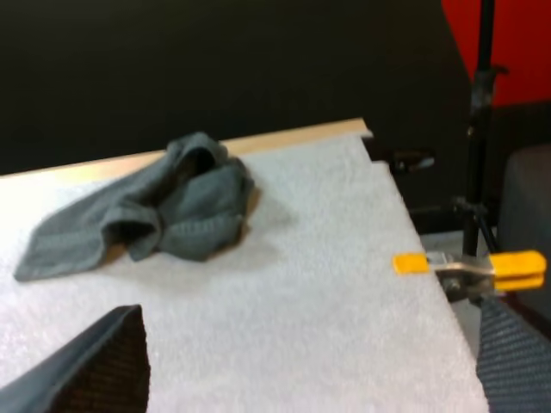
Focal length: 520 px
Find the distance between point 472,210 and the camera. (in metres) 1.032 m, roughly.
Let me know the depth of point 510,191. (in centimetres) Point 510,191 sits about 97.6 cm away.
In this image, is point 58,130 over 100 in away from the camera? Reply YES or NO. NO
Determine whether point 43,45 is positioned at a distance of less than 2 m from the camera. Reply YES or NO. YES
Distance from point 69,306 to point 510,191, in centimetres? They're about 79.2 cm apart.
